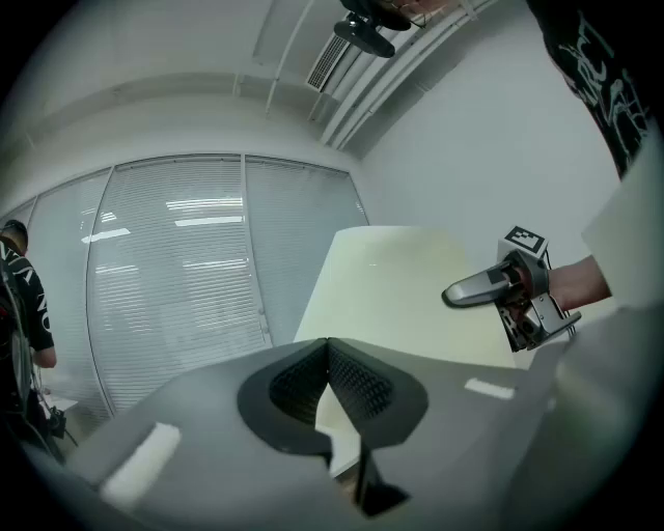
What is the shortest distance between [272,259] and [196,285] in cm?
35.9

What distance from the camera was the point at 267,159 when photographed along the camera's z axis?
89.1 centimetres

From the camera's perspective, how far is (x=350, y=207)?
1.136 metres

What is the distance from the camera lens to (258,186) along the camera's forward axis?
2.621 feet

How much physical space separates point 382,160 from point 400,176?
1.045ft

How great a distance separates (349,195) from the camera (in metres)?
1.181

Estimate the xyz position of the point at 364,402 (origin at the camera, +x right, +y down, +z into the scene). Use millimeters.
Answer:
(17, 74, 67)

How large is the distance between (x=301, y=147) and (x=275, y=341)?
62.73 inches

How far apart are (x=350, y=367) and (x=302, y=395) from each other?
3.3cm

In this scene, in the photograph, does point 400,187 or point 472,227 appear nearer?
point 472,227

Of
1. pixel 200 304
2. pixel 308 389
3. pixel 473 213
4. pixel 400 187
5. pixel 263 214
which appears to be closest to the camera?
pixel 308 389

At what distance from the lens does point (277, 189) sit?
0.860 metres

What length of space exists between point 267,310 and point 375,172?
1.713m

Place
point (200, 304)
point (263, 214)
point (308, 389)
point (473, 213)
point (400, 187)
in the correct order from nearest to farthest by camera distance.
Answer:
point (308, 389) → point (200, 304) → point (263, 214) → point (473, 213) → point (400, 187)

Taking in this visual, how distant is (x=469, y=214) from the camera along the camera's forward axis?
98.4 cm

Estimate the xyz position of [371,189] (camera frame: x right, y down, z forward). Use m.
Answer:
(0.431, -0.856, 1.617)

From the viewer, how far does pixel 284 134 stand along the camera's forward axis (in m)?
1.209

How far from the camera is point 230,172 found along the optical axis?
736 mm

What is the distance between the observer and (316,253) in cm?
86.9

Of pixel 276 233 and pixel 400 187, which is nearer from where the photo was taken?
pixel 276 233

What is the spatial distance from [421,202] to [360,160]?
0.952 m

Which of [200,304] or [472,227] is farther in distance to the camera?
[472,227]

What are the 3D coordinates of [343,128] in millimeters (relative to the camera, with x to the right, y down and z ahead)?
(121, -1572, 1441)
